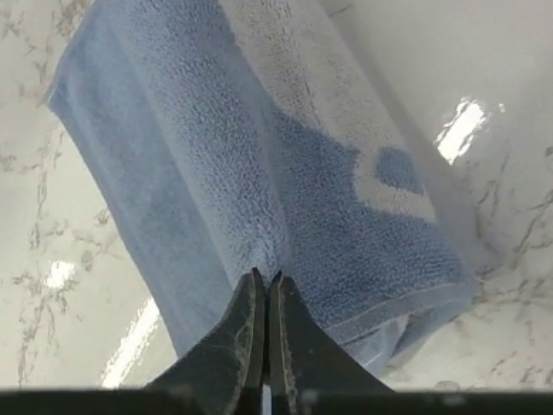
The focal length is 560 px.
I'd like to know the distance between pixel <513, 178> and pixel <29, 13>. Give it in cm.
33 cm.
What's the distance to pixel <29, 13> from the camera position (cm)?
37 cm.
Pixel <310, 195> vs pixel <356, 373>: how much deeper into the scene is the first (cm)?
9 cm.
